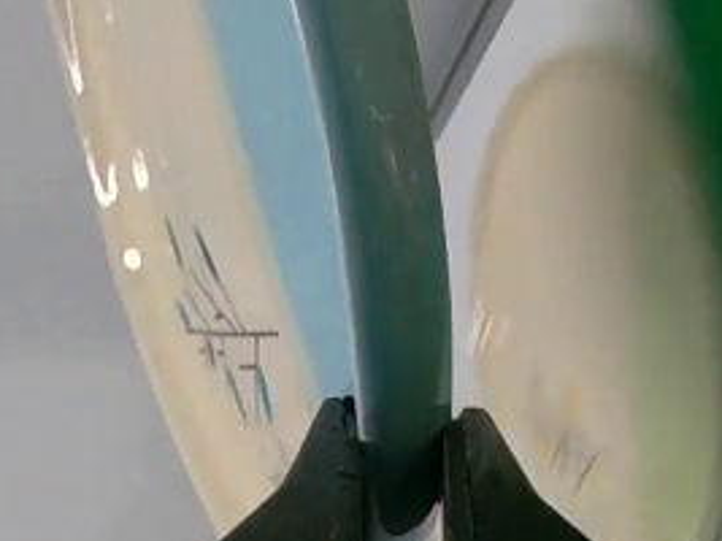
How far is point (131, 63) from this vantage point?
265 mm

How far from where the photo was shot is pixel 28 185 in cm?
69.7

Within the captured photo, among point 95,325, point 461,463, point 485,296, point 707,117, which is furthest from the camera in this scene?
point 95,325

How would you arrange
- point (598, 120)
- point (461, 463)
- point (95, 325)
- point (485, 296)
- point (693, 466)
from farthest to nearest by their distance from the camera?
point (95, 325), point (485, 296), point (598, 120), point (693, 466), point (461, 463)

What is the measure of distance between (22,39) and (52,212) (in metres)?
0.193

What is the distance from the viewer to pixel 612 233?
1.231 feet

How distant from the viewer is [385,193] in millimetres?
117

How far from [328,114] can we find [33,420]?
97.7 centimetres

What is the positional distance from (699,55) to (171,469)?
2.919 feet

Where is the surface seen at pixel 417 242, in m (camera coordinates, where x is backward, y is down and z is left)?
(-0.120, -0.003, -0.007)

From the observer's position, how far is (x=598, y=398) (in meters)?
0.393

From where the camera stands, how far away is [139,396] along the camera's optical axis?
1.056m

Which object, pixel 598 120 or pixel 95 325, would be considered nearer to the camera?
pixel 598 120

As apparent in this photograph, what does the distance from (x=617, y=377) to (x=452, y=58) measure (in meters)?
0.250

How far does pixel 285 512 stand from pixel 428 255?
0.035 metres

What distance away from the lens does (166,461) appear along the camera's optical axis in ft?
3.404

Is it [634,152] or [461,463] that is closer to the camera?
[461,463]

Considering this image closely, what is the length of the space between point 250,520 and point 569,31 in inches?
13.16

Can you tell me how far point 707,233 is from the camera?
1.029ft

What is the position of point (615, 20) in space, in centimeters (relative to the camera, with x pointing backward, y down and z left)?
(-36.5, -8.7, -8.8)

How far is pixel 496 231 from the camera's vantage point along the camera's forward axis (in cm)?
48.9

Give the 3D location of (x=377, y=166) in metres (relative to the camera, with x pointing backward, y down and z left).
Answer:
(-0.116, -0.011, -0.002)

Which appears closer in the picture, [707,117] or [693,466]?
[707,117]
